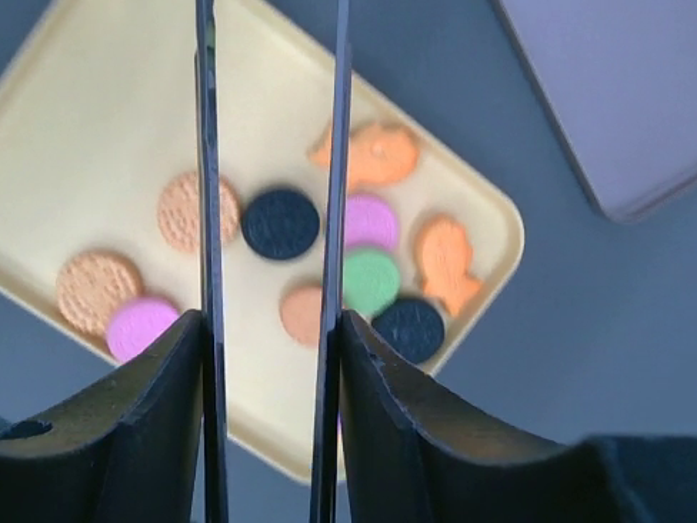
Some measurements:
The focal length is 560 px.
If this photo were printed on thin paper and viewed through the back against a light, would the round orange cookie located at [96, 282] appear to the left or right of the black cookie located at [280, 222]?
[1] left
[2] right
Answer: 2
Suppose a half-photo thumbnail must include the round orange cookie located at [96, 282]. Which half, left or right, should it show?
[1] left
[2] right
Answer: 1
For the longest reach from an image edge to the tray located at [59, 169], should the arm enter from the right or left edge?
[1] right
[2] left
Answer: 1
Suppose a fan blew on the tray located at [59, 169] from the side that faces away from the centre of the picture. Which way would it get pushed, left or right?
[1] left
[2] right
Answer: 2
